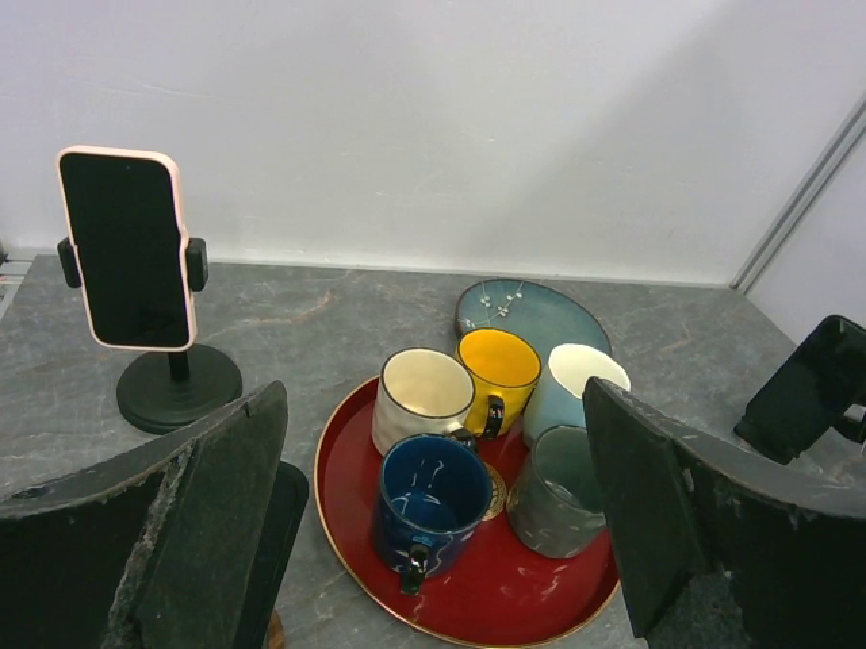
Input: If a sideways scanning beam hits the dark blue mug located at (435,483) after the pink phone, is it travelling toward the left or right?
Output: right
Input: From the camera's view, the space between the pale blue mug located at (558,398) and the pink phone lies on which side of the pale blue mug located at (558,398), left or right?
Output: left
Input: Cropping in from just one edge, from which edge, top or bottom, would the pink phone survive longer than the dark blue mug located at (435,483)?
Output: bottom
